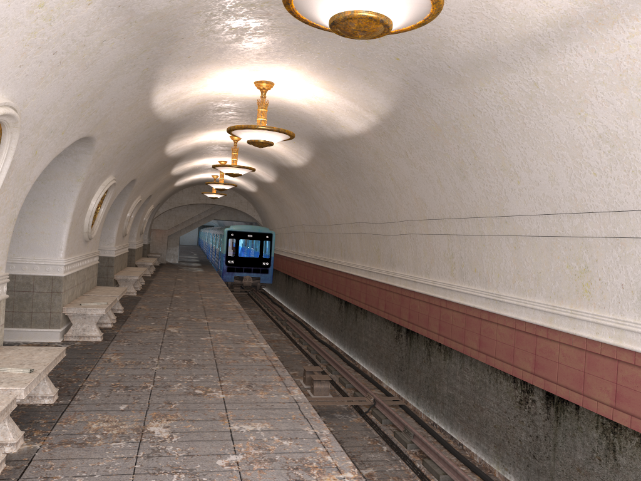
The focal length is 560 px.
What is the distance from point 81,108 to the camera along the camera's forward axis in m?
5.72

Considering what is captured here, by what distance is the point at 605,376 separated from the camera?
5.16 metres

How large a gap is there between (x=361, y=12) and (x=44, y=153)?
386cm

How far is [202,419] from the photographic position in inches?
206

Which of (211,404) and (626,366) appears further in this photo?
(211,404)

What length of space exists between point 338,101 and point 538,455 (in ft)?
17.6

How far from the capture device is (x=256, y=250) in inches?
922

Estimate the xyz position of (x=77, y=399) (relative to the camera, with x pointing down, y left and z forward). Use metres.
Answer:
(1.60, 2.45, 5.59)

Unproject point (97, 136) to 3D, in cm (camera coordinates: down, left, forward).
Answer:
(-133, 286, 713)

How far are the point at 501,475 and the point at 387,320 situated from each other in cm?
448

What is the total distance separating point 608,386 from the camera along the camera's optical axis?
511cm

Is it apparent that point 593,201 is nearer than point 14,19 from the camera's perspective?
No

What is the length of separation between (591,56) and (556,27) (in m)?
0.34

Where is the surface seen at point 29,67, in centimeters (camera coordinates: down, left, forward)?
(-126, 212, 404)

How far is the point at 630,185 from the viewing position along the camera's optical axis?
4.65 m

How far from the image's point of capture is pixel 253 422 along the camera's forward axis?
207 inches

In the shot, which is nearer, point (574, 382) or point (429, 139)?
point (574, 382)

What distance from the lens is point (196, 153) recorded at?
1517 cm

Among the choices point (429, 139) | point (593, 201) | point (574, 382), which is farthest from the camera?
point (429, 139)

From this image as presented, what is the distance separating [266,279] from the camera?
23566mm

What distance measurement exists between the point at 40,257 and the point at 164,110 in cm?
285

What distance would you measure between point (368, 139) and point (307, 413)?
489 cm

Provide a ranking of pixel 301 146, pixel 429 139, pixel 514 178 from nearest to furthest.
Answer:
pixel 514 178, pixel 429 139, pixel 301 146
